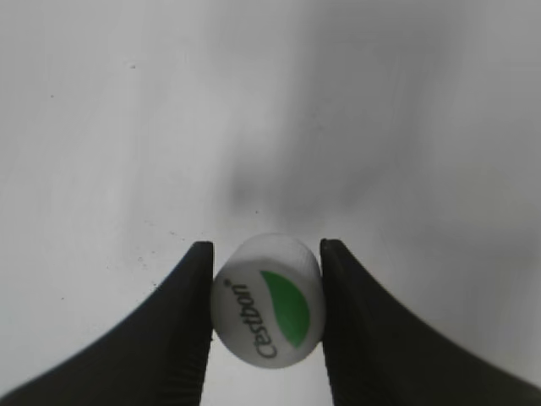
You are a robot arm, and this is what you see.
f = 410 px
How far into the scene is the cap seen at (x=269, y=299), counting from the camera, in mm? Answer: 99 mm.
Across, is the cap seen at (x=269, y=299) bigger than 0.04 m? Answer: No.
